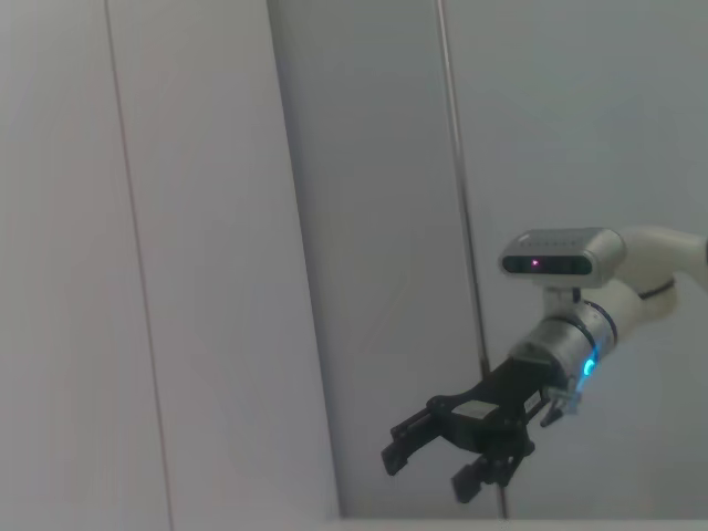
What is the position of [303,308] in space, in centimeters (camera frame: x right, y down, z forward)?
(-6.6, 6.1, 104.1)

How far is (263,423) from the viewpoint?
88.5 centimetres

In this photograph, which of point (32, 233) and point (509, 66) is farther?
point (509, 66)

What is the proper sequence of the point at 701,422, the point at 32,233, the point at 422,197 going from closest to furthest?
1. the point at 32,233
2. the point at 701,422
3. the point at 422,197

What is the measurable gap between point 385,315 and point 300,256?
163 millimetres

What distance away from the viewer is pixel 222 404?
80.6 centimetres

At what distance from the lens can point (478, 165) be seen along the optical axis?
0.969 metres

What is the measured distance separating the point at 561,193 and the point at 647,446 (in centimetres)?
35.2

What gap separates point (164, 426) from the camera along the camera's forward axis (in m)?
0.707

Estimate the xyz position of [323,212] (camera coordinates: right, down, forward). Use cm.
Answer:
(-3.6, -9.0, 107.4)

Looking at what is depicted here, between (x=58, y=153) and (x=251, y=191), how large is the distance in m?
0.342

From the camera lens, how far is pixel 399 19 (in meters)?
1.014

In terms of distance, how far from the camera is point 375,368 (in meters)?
1.038

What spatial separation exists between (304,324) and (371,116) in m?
0.337

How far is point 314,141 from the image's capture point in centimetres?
108.0

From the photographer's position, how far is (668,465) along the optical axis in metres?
0.879

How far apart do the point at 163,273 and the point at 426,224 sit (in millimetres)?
421

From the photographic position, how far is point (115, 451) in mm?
640

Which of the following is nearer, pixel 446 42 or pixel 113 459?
pixel 113 459

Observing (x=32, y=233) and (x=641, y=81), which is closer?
(x=32, y=233)

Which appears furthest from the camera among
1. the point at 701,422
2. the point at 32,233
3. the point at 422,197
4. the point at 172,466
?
the point at 422,197

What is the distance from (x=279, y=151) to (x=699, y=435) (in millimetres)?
702

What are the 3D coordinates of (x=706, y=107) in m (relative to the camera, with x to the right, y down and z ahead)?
(0.448, -0.201, 0.848)
